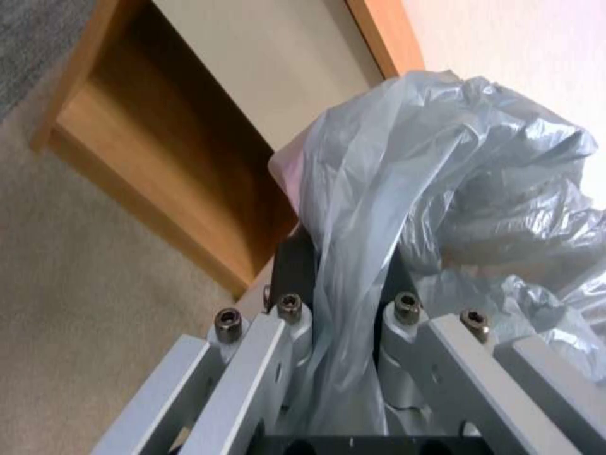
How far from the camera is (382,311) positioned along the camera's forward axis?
98 mm

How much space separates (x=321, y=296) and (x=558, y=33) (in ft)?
2.519

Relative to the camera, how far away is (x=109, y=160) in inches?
16.84

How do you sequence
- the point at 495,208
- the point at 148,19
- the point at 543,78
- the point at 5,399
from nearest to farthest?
the point at 495,208 → the point at 5,399 → the point at 148,19 → the point at 543,78

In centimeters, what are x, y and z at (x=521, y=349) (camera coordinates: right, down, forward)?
(5.6, 2.4, 7.8)

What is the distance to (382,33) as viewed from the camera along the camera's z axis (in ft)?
0.926

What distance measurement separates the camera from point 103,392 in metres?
0.402

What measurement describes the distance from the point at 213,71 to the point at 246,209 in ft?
1.022

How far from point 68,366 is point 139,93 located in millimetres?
317

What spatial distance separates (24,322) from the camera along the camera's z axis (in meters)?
0.358

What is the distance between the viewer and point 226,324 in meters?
0.091

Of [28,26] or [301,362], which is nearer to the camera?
[301,362]

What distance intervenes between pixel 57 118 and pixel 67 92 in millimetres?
40

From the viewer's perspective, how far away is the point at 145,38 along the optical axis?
21.06 inches

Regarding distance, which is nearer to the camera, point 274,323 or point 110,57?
point 274,323

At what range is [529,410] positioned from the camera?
61mm

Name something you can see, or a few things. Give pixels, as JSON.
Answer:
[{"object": "bag", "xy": [353, 208]}]

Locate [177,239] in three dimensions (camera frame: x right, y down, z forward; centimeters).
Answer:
(-21.3, 1.7, 52.0)
